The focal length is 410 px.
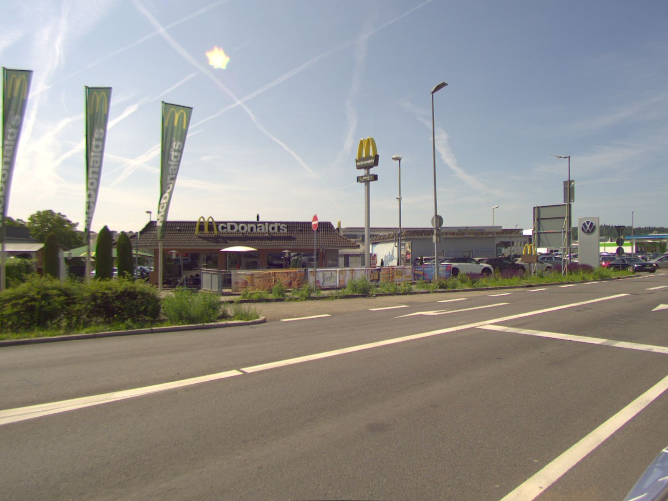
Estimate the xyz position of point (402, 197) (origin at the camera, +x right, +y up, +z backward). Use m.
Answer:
(4.43, 3.28, -26.67)

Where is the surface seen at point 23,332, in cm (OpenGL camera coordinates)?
(-592, -150, -805)

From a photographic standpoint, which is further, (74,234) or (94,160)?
(74,234)

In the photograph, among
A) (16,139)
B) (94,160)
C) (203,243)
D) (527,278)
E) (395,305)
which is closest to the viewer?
(395,305)

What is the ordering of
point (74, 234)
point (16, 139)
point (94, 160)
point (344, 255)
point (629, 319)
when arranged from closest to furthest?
point (629, 319)
point (16, 139)
point (94, 160)
point (344, 255)
point (74, 234)

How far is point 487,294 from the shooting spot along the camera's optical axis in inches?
611

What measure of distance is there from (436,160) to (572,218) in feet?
35.2

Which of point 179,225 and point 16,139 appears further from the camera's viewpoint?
point 179,225

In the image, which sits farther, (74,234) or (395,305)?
(74,234)

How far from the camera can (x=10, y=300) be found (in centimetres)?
852

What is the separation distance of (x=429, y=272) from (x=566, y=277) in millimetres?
8308

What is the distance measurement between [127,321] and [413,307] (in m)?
7.38

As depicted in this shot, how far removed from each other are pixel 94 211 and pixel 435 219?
49.1 ft

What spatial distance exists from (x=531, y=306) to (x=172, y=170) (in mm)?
17031

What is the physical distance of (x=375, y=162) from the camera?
4334cm

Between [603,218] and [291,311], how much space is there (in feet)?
86.4

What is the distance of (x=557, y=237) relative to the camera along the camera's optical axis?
24.3 metres

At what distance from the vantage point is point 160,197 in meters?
20.3

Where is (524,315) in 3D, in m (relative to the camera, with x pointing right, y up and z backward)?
(4.61, -1.51, -9.97)

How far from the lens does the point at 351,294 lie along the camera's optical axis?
51.9ft

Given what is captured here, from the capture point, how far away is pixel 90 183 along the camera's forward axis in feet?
60.0

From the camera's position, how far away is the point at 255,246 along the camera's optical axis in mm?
27623

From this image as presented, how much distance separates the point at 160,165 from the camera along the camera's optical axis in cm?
2065
